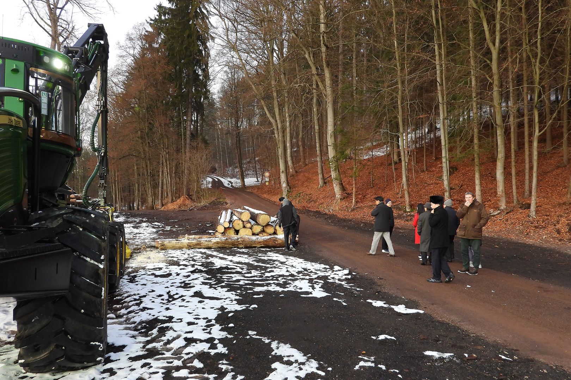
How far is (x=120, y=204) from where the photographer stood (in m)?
37.9

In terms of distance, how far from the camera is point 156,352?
386cm

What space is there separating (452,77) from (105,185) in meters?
14.8

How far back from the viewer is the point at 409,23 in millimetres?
16266

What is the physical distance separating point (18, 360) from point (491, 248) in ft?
35.2

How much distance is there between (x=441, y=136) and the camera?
49.2ft

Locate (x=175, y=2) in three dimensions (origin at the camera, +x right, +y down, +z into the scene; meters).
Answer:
(-10.29, -17.44, 30.12)

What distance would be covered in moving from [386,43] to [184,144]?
2068 cm

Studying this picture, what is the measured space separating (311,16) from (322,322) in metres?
18.9

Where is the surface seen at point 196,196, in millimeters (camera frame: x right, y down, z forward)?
(-7693, 564, 27969)

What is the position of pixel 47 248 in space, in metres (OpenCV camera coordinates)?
(-2.04, 0.51, 2.77)

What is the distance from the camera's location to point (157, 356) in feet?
12.3

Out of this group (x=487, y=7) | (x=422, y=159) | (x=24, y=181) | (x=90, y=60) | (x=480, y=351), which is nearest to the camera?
(x=24, y=181)

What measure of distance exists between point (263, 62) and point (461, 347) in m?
23.3

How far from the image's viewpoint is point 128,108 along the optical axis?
92.2ft

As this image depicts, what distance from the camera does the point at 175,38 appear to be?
2986 cm

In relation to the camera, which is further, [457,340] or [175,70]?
[175,70]

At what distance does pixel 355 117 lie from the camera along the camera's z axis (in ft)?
69.3

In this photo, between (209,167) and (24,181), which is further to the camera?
(209,167)

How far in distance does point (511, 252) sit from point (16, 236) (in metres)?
10.7

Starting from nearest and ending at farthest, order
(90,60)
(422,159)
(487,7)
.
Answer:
(90,60) → (487,7) → (422,159)

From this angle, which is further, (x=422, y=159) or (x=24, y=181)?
(x=422, y=159)

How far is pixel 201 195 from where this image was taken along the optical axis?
28.0 metres
